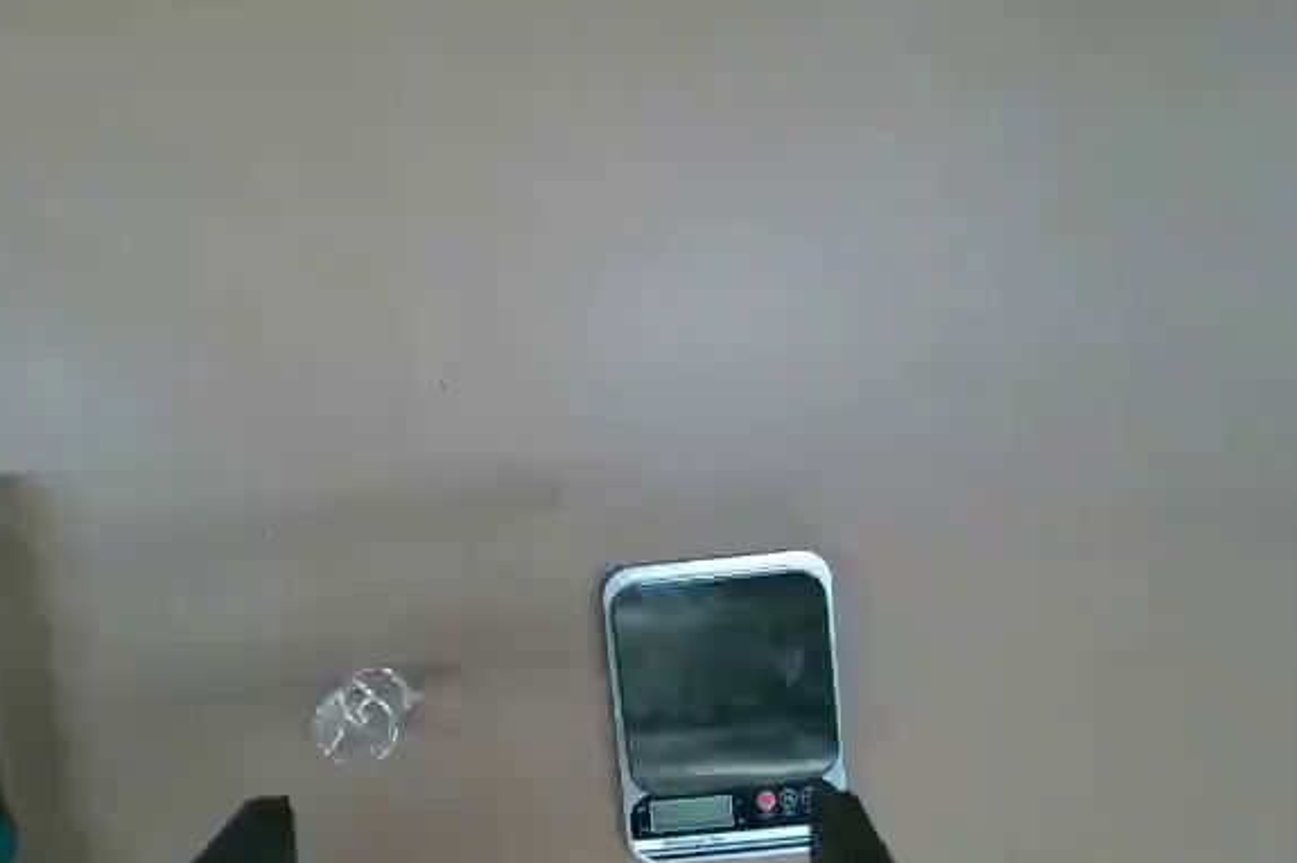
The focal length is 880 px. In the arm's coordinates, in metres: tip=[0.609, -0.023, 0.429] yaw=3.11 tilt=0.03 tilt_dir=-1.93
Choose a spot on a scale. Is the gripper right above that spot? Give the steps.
Scale: pixel (719, 644)
Going straight down, the gripper lands at: (592, 517)
Offset right in the image ≈ 0.081 m
Offset up in the image ≈ -0.080 m
Image right, in the arm's axes = (cos(yaw), sin(yaw)) = (cos(3.11), sin(3.11)) = (-1.000, 0.032)
Image up, in the arm's axes = (-sin(yaw), cos(yaw)) = (-0.032, -1.000)
Move = offset right × image right + offset up × image up = 0.081 × (-1.000, 0.032) + (-0.080) × (-0.032, -1.000) = (-0.078, 0.083) m
Target = tip + move = (0.609, -0.023) + (-0.078, 0.083) = (0.531, 0.060) m
Distance to move = √((-0.078)² + 0.083²) = 0.114 m
Lined up (within 0.02 m)? 0.114 ≥ 0.02, so no
